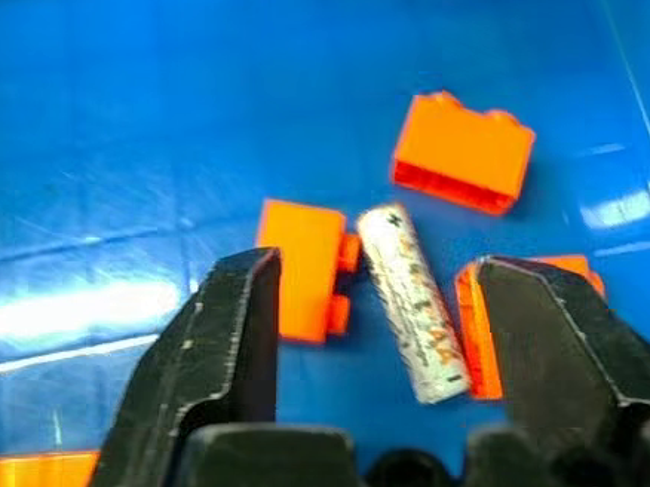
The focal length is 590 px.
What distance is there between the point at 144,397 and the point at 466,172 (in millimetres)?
97

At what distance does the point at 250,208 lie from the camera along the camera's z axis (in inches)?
5.93

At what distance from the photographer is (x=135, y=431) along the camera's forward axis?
0.205ft

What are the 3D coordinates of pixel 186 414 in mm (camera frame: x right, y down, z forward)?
(-15, 19, 63)

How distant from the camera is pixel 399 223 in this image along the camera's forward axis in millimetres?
137

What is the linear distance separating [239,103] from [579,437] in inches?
4.79

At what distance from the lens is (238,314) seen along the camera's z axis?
0.251 ft

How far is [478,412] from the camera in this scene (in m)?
0.135

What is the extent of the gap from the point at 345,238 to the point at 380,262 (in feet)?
0.034

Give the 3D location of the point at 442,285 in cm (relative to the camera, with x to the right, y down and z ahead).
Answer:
(2.9, 1.0, 14.3)

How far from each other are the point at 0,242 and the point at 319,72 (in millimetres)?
94

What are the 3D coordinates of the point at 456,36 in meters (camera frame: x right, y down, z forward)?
(0.038, -0.059, 0.169)

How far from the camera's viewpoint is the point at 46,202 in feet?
0.493

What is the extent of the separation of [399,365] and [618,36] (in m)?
0.108

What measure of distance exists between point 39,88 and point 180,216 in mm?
55

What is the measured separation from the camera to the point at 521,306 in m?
0.094

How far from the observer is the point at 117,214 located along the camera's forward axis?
0.150 meters

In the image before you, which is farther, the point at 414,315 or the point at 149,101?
the point at 149,101

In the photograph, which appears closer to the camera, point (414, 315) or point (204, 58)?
point (414, 315)

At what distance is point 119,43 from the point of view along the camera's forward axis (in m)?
0.166

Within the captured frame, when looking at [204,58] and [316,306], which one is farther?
[204,58]
